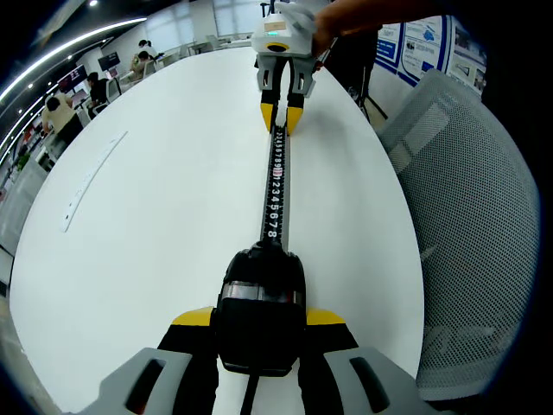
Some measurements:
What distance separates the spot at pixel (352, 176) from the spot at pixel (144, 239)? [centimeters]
Around 28.2cm

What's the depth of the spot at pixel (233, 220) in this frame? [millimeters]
Around 198mm

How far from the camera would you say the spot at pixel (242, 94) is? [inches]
Around 14.8in

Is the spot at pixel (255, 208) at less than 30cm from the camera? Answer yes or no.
Yes

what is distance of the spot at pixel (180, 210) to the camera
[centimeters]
Around 21.0cm

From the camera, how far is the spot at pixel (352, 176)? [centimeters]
Around 22.1cm

